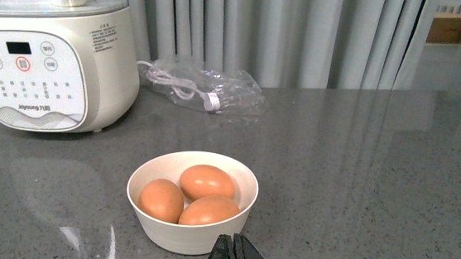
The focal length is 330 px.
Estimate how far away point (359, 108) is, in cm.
60.2
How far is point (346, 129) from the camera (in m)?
0.528
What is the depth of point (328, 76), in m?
0.712
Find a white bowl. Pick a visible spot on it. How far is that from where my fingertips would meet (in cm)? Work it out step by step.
Where the fingertips would meet: at (222, 244), depth ≈ 10.0 cm
White bowl: at (184, 240), depth ≈ 27.1 cm
Ahead = object depth − fingertip depth = 27.1 − 10.0 = 17.1 cm
Right of the fingertips ≈ -1.8 cm
Down from the fingertips ≈ 3.5 cm
Distance = √(ahead² + right² + down²) = √(17.1² + (-1.8)² + 3.5²) = 17.5 cm
